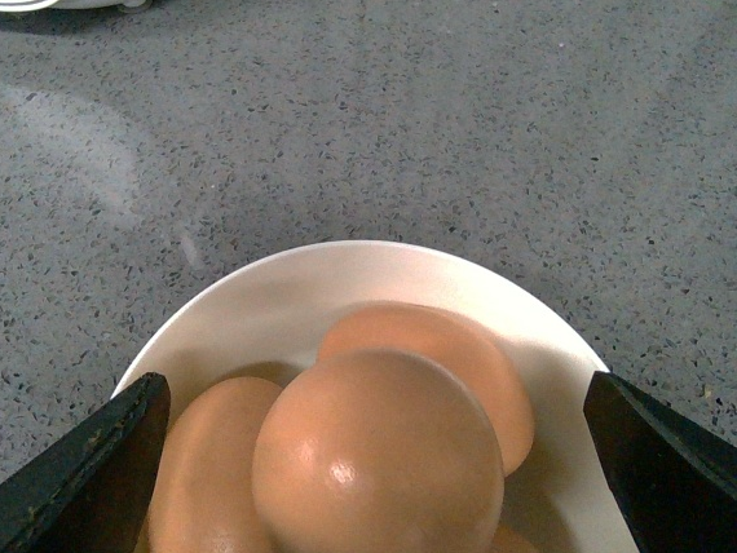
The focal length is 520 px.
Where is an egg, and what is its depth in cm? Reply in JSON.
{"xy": [379, 479], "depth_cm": 7.3}
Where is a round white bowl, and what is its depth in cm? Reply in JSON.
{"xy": [259, 323], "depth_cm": 13.2}
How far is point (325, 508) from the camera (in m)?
0.073
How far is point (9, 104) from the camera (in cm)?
23.4
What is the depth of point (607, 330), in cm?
16.9
